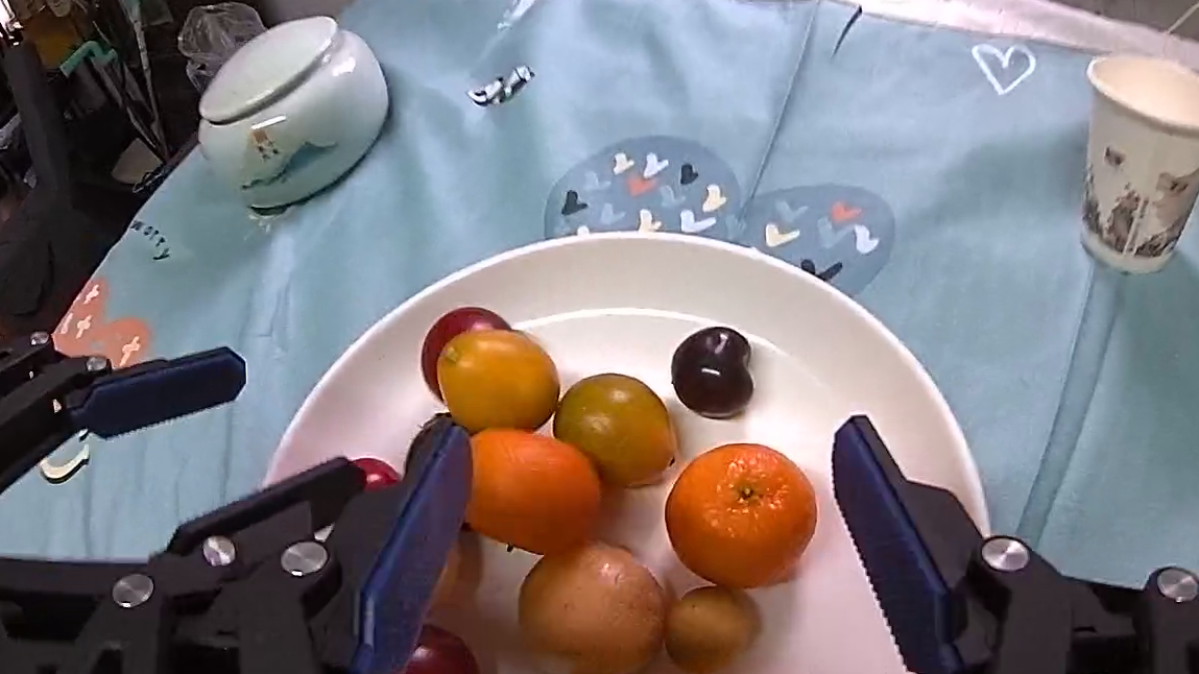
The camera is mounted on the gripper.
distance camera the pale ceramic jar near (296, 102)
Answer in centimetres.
33.0 cm
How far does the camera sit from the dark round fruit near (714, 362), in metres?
0.223 m
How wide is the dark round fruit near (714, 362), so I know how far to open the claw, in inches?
1.1 in
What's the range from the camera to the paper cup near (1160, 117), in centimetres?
18.8 cm
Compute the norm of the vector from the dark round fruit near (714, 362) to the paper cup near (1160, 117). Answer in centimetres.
20.1 cm
